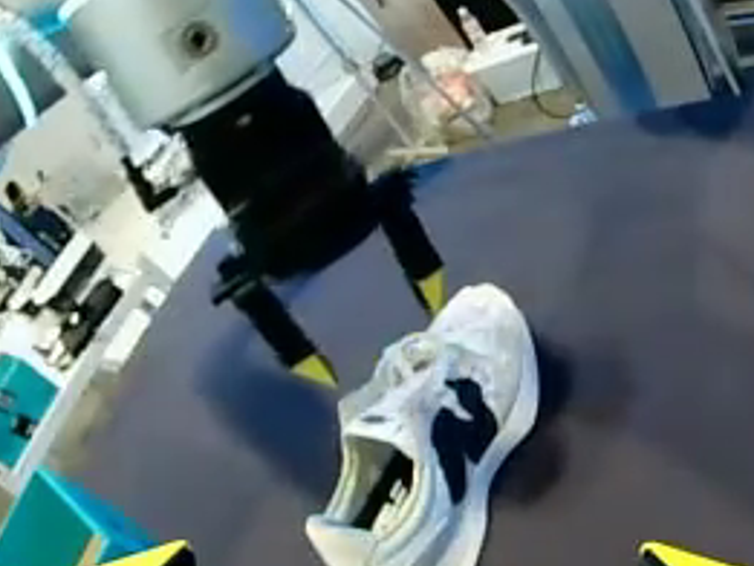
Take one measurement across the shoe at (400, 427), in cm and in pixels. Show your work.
Real size ≈ 13.0 cm
Edge pixels: (342, 405), (498, 466)
Size in the image = √((498 - 342)² + (466 - 405)²) = 168 px
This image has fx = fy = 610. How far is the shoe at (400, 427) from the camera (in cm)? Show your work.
Depth = focal length · real size / size in the image = 610 · 13.0 / 168 = 47.2 cm
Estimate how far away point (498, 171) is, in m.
0.761
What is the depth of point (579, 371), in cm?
49.5
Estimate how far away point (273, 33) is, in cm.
25.5
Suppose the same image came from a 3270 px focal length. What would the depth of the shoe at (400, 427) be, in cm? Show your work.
Depth = focal length · real size / size in the image = 3270 · 13.0 / 168 = 253.0 cm
